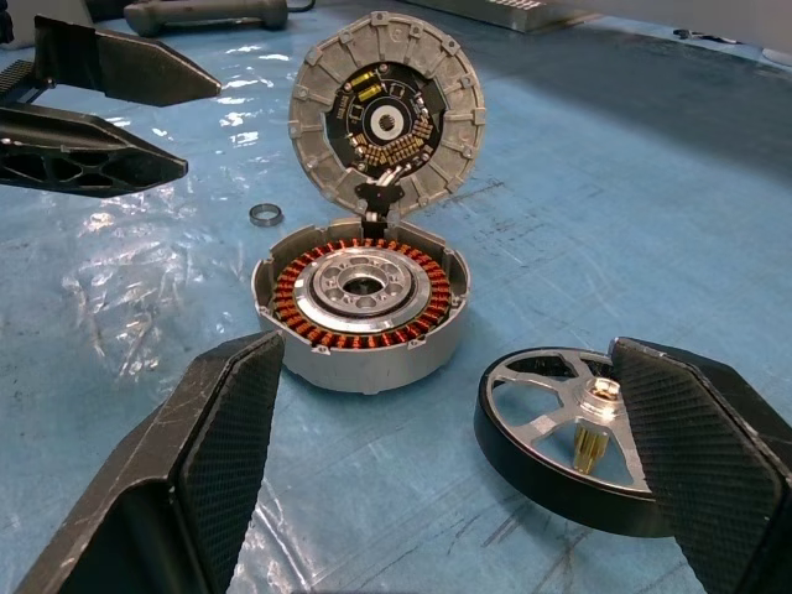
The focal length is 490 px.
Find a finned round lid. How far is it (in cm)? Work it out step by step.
Pixel: (386, 110)
Endpoints: (301, 161), (473, 71)
Span in the image = sqrt((473 - 301)^2 + (161 - 71)^2) = 194 px
Actual span: about 8.8 cm
Depth = focal length * actual span / span in the image = 490 * 8.8 / 194 = 22.2 cm
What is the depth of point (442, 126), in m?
0.231
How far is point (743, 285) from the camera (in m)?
0.245
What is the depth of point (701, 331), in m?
0.222
